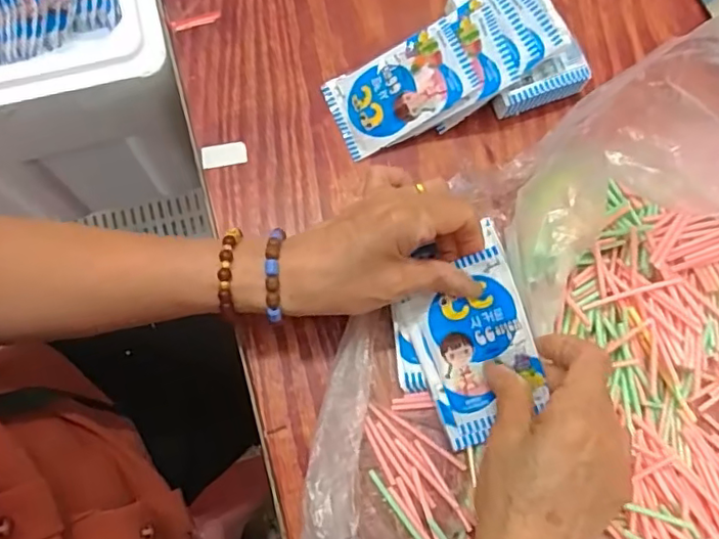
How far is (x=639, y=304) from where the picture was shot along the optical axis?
15.27 inches

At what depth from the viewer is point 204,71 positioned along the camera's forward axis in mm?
461

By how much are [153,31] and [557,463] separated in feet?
1.344

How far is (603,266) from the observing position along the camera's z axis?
400 millimetres

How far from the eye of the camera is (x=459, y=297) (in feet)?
1.229

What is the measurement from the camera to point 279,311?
341 mm

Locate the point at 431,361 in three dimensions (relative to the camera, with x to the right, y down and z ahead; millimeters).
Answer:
(46, 59, 382)

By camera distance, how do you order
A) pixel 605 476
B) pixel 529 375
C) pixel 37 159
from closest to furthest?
pixel 605 476 < pixel 529 375 < pixel 37 159

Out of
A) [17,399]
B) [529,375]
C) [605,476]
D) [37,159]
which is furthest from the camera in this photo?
[37,159]

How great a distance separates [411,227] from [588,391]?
124mm

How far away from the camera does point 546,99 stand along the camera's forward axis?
45.2 cm

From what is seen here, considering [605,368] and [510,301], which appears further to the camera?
[510,301]

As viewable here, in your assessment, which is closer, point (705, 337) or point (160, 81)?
point (705, 337)

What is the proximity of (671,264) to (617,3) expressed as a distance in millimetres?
231

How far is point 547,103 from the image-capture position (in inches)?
18.02

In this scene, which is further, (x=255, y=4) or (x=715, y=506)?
(x=255, y=4)

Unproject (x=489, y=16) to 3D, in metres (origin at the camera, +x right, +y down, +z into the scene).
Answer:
(0.092, -0.178, 0.423)

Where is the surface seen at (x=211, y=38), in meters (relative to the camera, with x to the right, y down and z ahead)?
(-0.116, -0.181, 0.468)

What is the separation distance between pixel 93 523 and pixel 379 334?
20.6 centimetres

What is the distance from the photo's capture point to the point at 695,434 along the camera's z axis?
379 millimetres

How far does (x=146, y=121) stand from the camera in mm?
509

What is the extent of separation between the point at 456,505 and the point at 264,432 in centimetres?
12.8

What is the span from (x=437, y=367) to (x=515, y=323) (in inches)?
2.26
